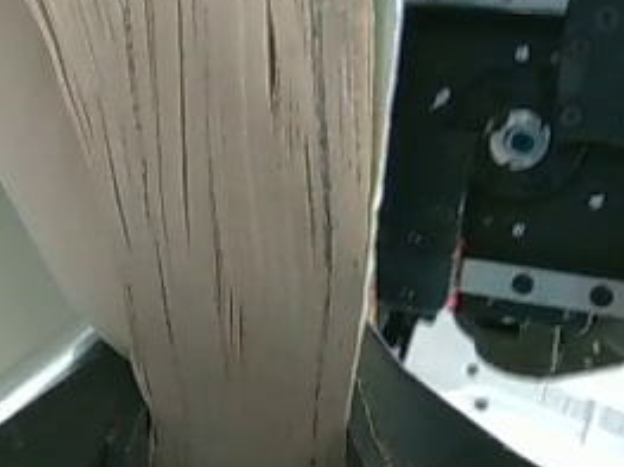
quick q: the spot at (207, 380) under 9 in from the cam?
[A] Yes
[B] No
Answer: A
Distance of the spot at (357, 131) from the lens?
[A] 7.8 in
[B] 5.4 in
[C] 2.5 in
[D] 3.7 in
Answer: D
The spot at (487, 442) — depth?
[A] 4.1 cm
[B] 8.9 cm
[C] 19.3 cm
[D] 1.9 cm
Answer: B
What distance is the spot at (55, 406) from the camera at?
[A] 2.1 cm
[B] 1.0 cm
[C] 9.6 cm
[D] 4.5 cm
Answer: C
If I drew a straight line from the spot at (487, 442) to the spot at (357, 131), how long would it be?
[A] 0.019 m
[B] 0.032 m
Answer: B
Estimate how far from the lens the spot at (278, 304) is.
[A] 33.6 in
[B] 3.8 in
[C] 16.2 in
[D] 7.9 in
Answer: B
